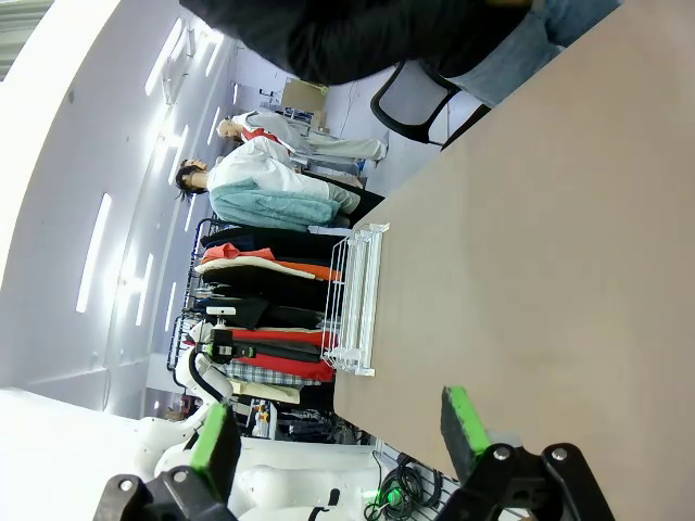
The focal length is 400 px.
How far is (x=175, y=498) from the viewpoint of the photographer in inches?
3.55

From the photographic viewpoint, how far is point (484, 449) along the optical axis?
0.105 meters

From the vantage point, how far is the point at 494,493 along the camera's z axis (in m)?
0.087

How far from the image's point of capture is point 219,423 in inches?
5.21
